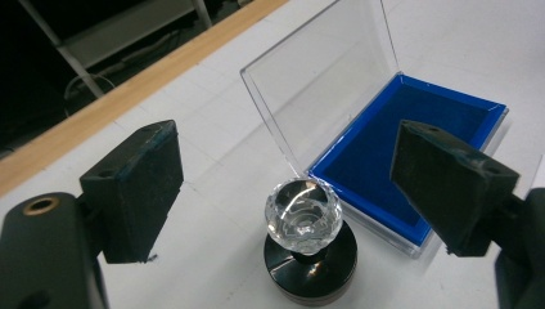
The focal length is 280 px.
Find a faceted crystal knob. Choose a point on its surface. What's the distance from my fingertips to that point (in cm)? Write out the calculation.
Where the fingertips would meet: pixel (285, 142), depth ≈ 10.8 cm
Faceted crystal knob: pixel (303, 213), depth ≈ 12.7 cm
Forward = object depth − fingertip depth = 12.7 − 10.8 = 1.9 cm
Right of the fingertips ≈ 0.9 cm
Down from the fingertips ≈ 3.1 cm
Straight-line distance = √(forward² + right² + down²) = √(1.9² + 0.9² + 3.1²) = 3.7 cm
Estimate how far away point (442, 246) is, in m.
0.17
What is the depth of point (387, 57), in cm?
25.3
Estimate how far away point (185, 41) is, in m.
1.76
